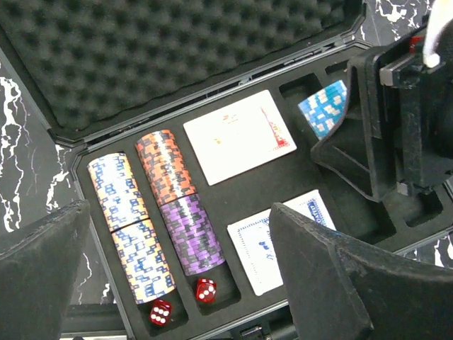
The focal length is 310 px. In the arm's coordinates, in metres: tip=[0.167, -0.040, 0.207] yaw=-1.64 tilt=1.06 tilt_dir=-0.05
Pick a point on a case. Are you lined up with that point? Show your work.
Case: pixel (81, 49)
Going straight down, the gripper lands at: (184, 217)
Gap right in the image ≈ -0.093 m
Gap up in the image ≈ 0.150 m
Image right, in the arm's axes = (cos(yaw), sin(yaw)) = (cos(-1.64), sin(-1.64)) = (-0.069, -0.998)
Image up, in the arm's axes = (-sin(yaw), cos(yaw)) = (0.998, -0.069)
Move = gap right * image right + gap up * image up = -0.093 * (-0.069, -0.998) + 0.150 * (0.998, -0.069) = (0.156, 0.082) m
Target = tip + move = (0.167, -0.040) + (0.156, 0.082) = (0.323, 0.042) m
Distance to move = sqrt(0.156^2 + 0.082^2) = 0.176 m
Lined up (within 0.02 m)? 0.176 >= 0.02, so no
